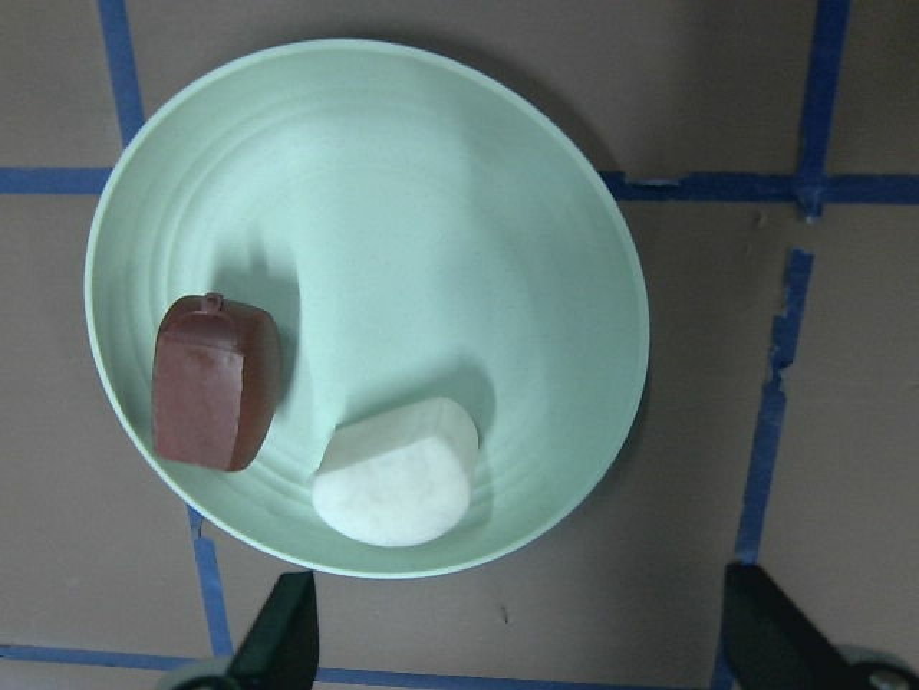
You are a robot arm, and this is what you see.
Q: From the camera's view, is it untrue that the brown bun at (216, 381) is not to the left of the white bun at (395, 470)?
A. yes
B. no
A: A
Q: If the white bun at (395, 470) slid steadily rightward across the picture while the brown bun at (216, 381) stayed put, would their side-to-side gap shrink at first?
A. no
B. yes
A: A
